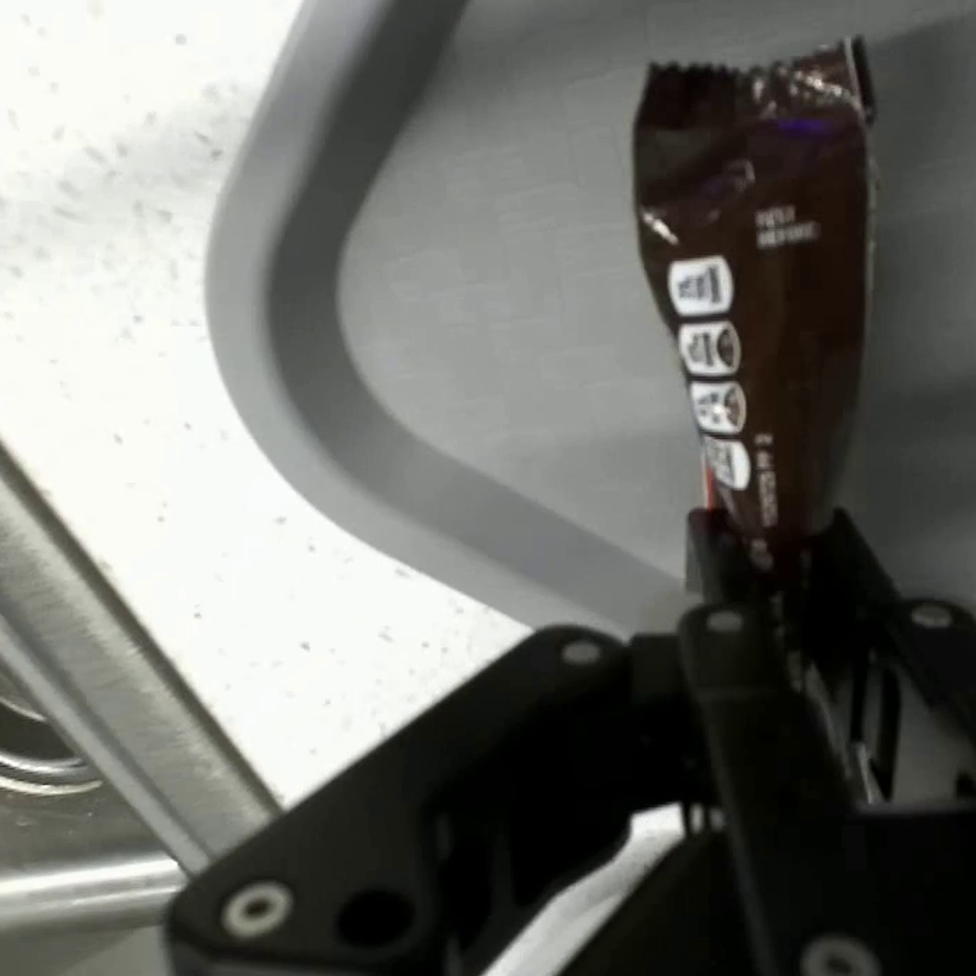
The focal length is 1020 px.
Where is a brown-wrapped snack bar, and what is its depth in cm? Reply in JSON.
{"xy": [753, 163], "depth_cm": 12.1}
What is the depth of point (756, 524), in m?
0.147
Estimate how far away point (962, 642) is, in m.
0.120
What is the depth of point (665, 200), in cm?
12.6
